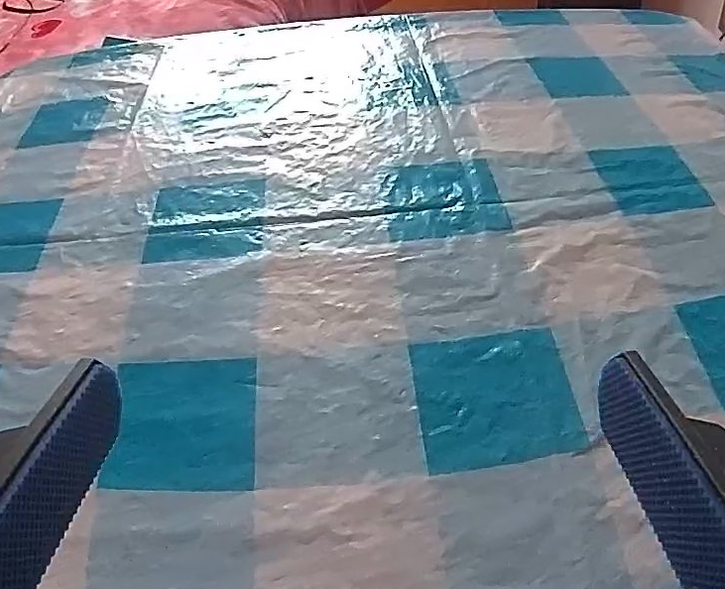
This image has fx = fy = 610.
Is the point at (170, 471) nearer to the camera than the checked table at (361, 293), or the other way round?
point at (170, 471)
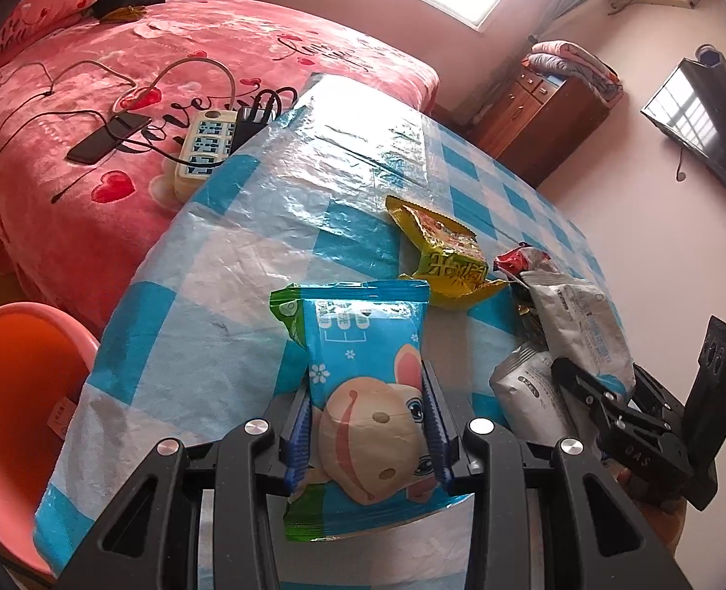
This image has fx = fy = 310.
Is the power strip at (203, 147) nearer to the camera than the point at (281, 333), or the other way round?
point at (281, 333)
